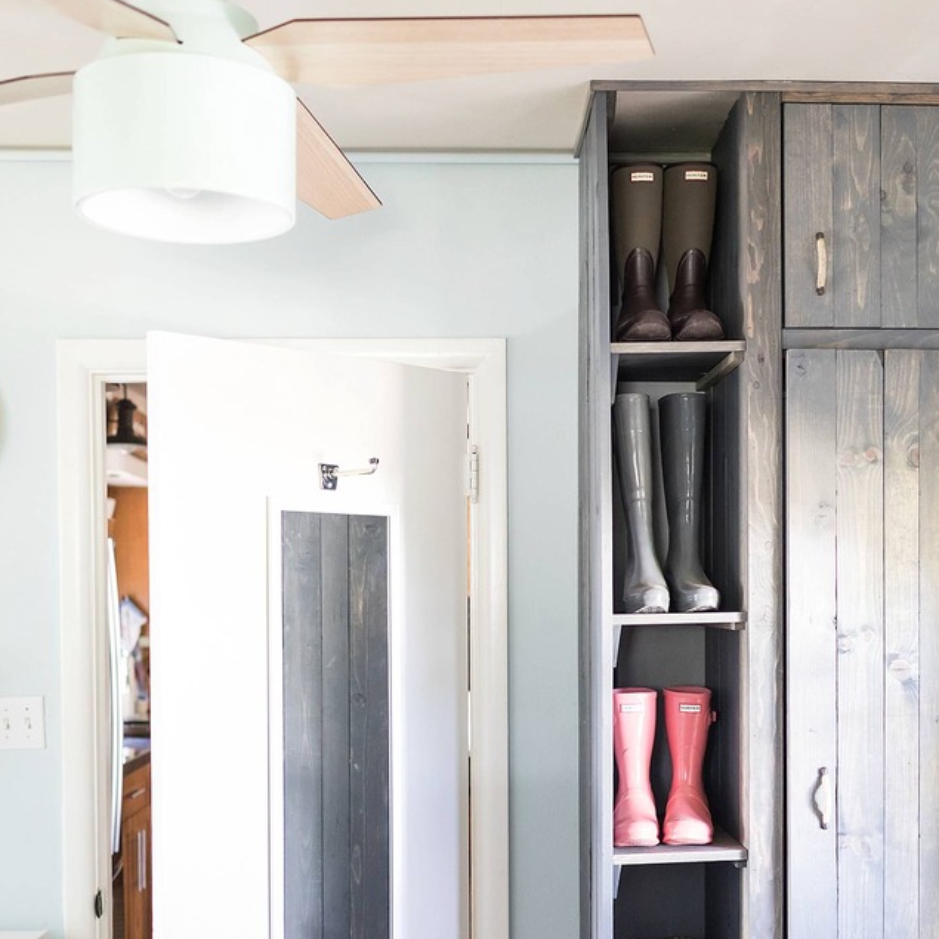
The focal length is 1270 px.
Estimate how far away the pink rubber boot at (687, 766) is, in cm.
254.7
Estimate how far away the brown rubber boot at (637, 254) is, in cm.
249.8
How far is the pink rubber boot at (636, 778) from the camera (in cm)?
249.4
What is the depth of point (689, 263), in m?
2.512
